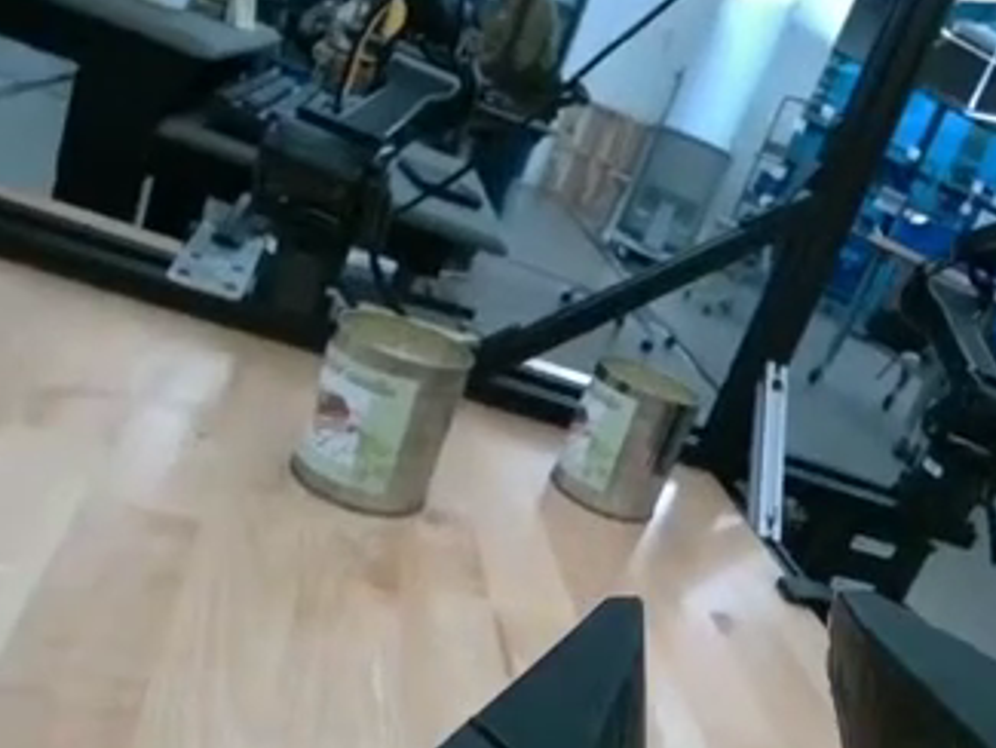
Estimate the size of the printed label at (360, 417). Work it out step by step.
Physical size ~ 6.2 cm
Opposite edges: (343, 484), (373, 371)
Size in the image = sqrt((373 - 343)**2 + (484 - 371)**2) = 117 px
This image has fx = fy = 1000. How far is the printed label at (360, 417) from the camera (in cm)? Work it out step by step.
Depth = focal length * physical size / size in the image = 1000 * 6.2 / 117 = 53.0 cm
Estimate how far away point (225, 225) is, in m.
0.803
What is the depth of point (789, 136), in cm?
475.7
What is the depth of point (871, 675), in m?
0.091
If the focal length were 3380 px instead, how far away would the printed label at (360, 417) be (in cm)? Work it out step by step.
Depth = focal length * physical size / size in the image = 3380 * 6.2 / 117 = 179.1 cm
